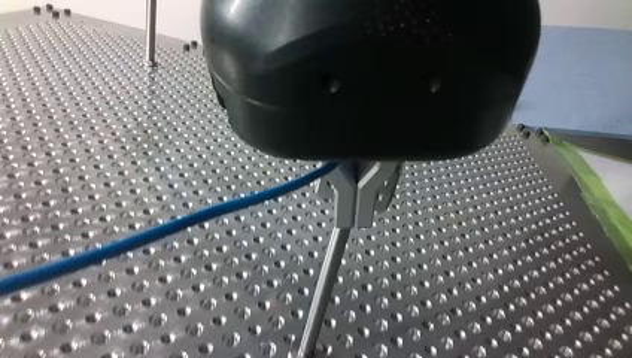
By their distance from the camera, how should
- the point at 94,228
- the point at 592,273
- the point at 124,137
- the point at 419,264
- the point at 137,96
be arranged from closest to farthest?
the point at 94,228, the point at 419,264, the point at 592,273, the point at 124,137, the point at 137,96

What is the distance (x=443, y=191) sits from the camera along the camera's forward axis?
451 millimetres

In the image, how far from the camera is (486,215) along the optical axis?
43.0 cm

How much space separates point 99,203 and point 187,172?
0.261ft

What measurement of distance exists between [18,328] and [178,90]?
1.218ft

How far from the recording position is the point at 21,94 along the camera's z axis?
1.439 feet

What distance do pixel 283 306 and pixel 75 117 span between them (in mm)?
293

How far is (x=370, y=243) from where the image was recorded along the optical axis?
34.4 centimetres

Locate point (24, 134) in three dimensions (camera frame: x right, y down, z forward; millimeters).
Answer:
(-245, -48, 375)

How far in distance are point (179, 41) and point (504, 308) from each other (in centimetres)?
63.3

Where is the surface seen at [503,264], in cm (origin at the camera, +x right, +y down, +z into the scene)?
(14.4, 5.7, 36.0)

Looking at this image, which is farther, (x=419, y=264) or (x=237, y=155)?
(x=237, y=155)

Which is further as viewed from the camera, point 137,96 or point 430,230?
point 137,96

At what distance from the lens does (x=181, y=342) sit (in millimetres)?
231

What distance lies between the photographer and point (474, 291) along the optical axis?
0.320 m

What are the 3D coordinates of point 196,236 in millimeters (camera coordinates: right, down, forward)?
(-85, 29, 307)

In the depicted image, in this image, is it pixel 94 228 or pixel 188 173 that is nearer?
pixel 94 228

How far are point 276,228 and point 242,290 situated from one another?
7.1 cm

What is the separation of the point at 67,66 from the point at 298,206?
14.03 inches

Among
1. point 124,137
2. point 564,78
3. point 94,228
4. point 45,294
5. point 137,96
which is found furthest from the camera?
point 564,78

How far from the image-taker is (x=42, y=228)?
0.282 meters

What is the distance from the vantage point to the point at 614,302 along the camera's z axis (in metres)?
0.346

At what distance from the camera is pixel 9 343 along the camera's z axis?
0.209 meters
